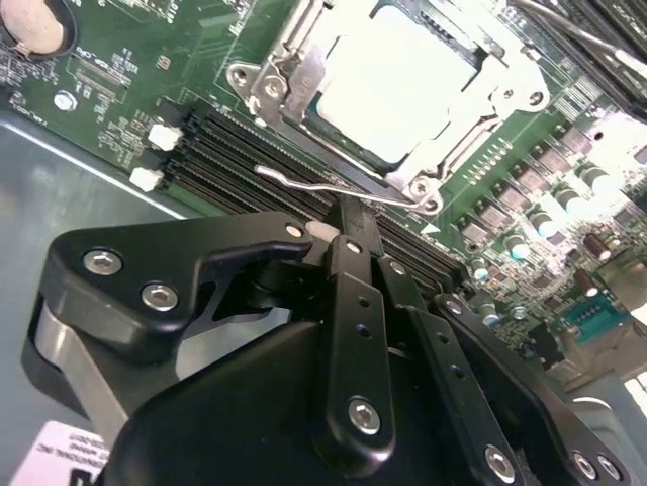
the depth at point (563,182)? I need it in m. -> 0.169 meters or so.
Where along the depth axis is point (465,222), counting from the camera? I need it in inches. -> Maybe 7.0 inches.
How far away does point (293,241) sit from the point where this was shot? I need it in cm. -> Around 10.8 centimeters.
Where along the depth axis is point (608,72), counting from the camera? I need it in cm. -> It's about 14.1 centimeters away.
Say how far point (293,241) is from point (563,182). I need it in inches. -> They're about 5.1 inches apart.
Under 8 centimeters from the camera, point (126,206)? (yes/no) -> no
